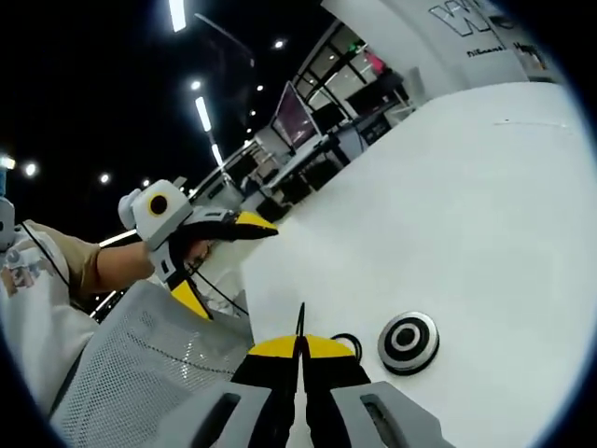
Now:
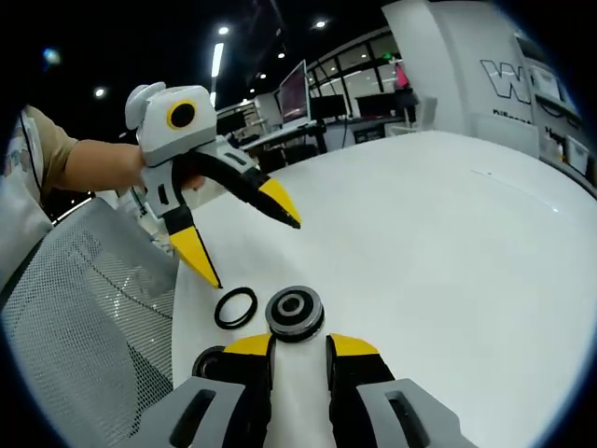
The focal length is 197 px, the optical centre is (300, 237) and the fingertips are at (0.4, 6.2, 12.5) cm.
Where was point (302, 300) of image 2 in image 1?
[416, 329]
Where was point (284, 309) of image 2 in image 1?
[398, 343]
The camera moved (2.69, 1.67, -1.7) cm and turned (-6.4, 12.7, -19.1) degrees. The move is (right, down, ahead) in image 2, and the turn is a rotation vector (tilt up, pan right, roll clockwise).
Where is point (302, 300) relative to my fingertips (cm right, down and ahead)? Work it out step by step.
Match in image 1: (416, 329)
Lens distortion: too large to triangulate
Depth ≈ 13.5 cm
Right of the camera ≈ 0.1 cm
Down from the camera ≈ 4.5 cm
From the fingertips = (right, down, depth) - fingertips = (0.1, 4.5, 13.5) - (0.4, 6.2, 12.5) = (-0.3, -1.7, 1.0) cm
Would the fingertips close on that exact spot? maybe
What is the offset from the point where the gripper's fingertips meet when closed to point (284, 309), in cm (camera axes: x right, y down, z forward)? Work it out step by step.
Match in image 1: (398, 343)
Lens distortion: too large to triangulate
Depth ≈ 13.3 cm
Right of the camera ≈ -1.2 cm
Down from the camera ≈ 5.1 cm
From the fingertips = (right, down, depth) - fingertips = (-1.2, 5.1, 13.3) - (0.4, 6.2, 12.5) = (-1.6, -1.1, 0.8) cm
Would the fingertips close on that exact spot? maybe
